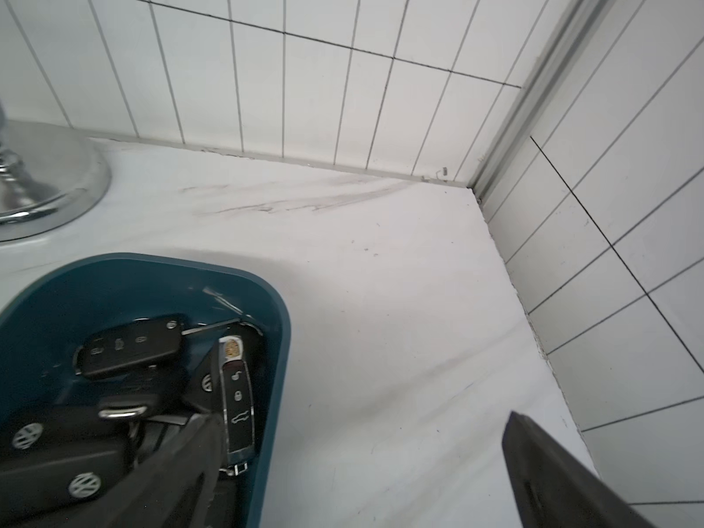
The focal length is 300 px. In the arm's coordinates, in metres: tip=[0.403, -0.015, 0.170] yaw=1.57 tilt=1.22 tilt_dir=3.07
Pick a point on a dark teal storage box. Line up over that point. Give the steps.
Dark teal storage box: pixel (12, 371)
Going straight down, the gripper lands at: (321, 497)
Gap right in the picture ≈ -0.195 m
Gap up in the picture ≈ 0.047 m
Picture right, in the arm's axes = (cos(yaw), sin(yaw)) = (cos(1.57), sin(1.57)) = (0.001, 1.000)
Picture up, in the arm's axes = (-sin(yaw), cos(yaw)) = (-1.000, 0.001)
Move = gap right × picture right + gap up × picture up = -0.195 × (0.001, 1.000) + 0.047 × (-1.000, 0.001) = (-0.047, -0.195) m
New position = tip + move = (0.403, -0.015) + (-0.047, -0.195) = (0.356, -0.210) m
Length of the move = √((-0.047)² + (-0.195)²) = 0.201 m
Lined up before moving (within 0.02 m)? 0.201 ≥ 0.02, so no
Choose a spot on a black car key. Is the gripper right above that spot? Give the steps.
Black car key: pixel (141, 343)
Going straight down, the gripper lands at: (321, 497)
Gap right in the picture ≈ -0.145 m
Gap up in the picture ≈ 0.080 m
Picture right, in the arm's axes = (cos(yaw), sin(yaw)) = (cos(1.57), sin(1.57)) = (0.001, 1.000)
Picture up, in the arm's axes = (-sin(yaw), cos(yaw)) = (-1.000, 0.001)
Move = gap right × picture right + gap up × picture up = -0.145 × (0.001, 1.000) + 0.080 × (-1.000, 0.001) = (-0.080, -0.145) m
New position = tip + move = (0.403, -0.015) + (-0.080, -0.145) = (0.323, -0.160) m
Length of the move = √((-0.080)² + (-0.145)²) = 0.166 m
Lined up (within 0.02 m)? 0.166 ≥ 0.02, so no
